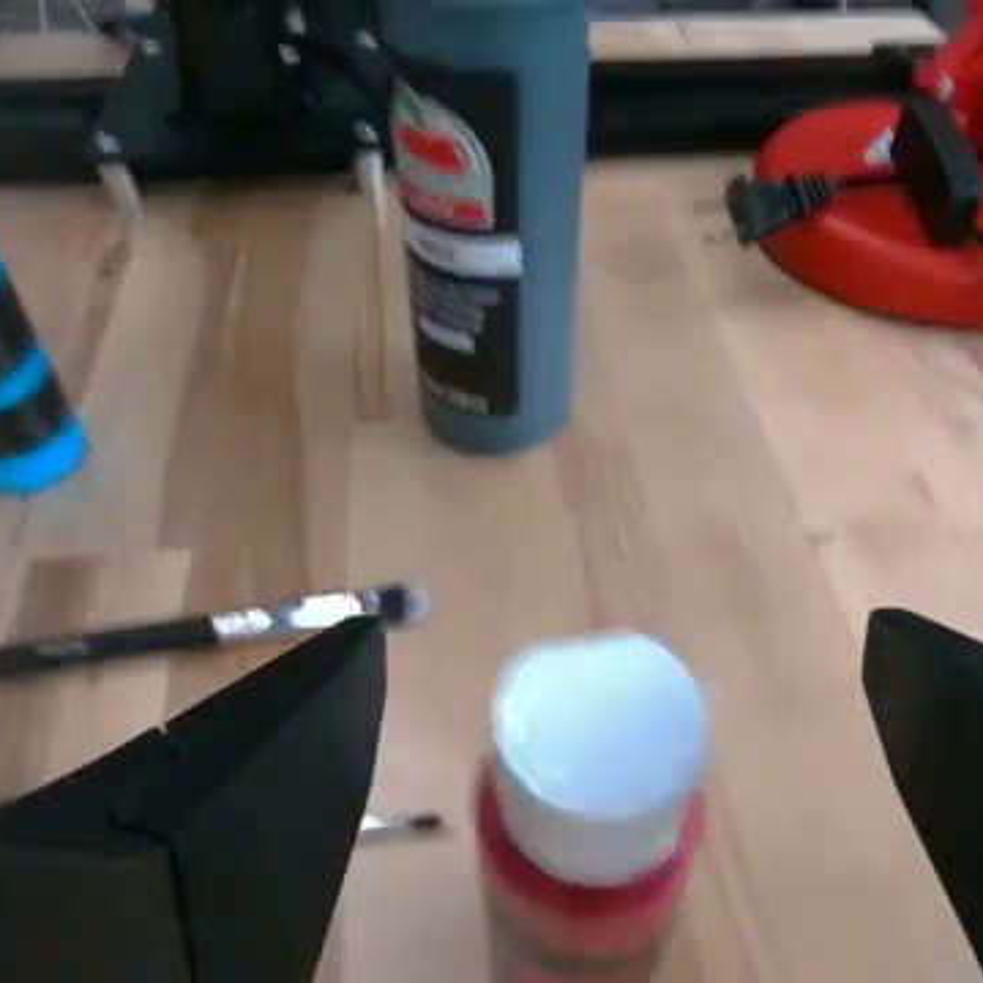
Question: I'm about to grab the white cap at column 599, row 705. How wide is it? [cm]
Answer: 2.5 cm

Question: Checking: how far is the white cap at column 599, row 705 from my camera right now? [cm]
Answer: 11.0 cm

